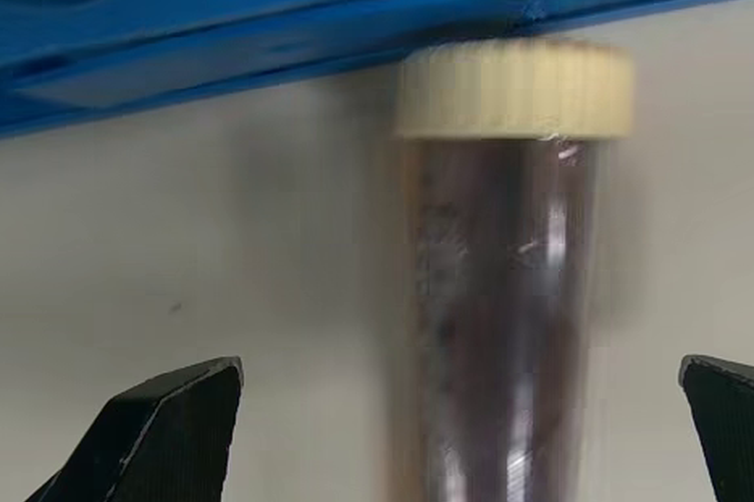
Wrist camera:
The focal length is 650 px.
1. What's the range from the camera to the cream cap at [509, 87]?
Approximately 0.090 metres
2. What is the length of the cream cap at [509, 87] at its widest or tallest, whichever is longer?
Approximately 0.035 metres
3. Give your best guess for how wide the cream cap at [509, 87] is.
Approximately 0.013 metres
